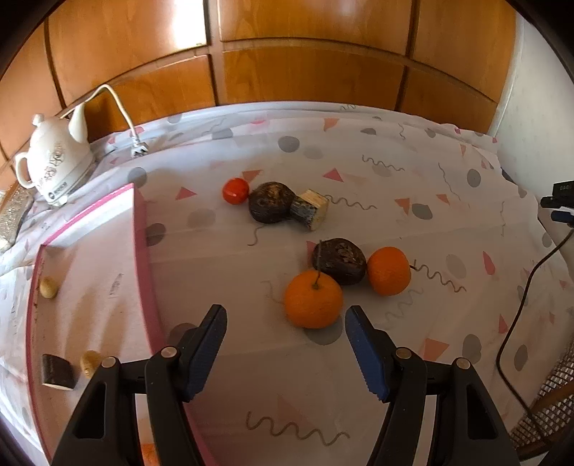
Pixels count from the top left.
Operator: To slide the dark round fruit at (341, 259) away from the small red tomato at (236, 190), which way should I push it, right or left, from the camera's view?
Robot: Right
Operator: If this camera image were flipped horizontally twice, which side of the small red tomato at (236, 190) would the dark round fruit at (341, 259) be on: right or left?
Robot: Right
